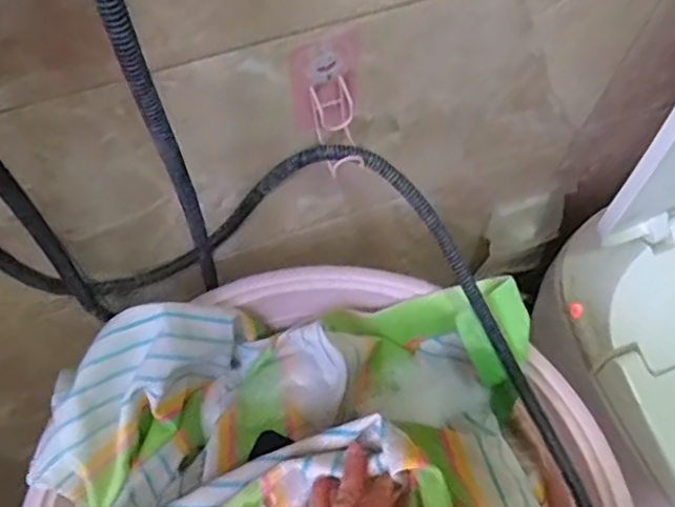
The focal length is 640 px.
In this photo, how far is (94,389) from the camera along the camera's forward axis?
1.896 feet

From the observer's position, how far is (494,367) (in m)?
0.59

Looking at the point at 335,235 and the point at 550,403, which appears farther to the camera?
the point at 335,235

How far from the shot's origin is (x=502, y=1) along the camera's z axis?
52.0 cm

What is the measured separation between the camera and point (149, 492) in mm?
596

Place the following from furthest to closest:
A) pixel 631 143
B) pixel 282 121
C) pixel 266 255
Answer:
pixel 631 143 > pixel 266 255 > pixel 282 121

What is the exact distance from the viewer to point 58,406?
0.56m

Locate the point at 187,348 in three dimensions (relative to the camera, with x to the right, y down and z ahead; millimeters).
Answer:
(-143, 91, 607)

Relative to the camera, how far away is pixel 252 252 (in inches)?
29.20

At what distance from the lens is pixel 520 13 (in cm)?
54.6

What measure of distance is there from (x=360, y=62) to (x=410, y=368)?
324mm

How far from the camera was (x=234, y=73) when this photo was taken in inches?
18.96

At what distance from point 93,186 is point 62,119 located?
8.3cm

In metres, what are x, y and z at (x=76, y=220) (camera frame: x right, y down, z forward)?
(-0.225, -0.029, 0.547)

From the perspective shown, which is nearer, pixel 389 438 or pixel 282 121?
pixel 389 438

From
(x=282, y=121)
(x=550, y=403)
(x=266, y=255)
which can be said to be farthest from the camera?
(x=266, y=255)

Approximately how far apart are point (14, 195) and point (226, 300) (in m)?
0.26

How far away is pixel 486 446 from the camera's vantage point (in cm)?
60.6

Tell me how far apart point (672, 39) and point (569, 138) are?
156 mm

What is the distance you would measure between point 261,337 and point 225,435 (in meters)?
0.12

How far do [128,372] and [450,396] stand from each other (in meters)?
0.33

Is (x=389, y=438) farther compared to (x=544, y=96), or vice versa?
(x=544, y=96)

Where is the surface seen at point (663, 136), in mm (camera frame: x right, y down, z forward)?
(317, -114, 616)
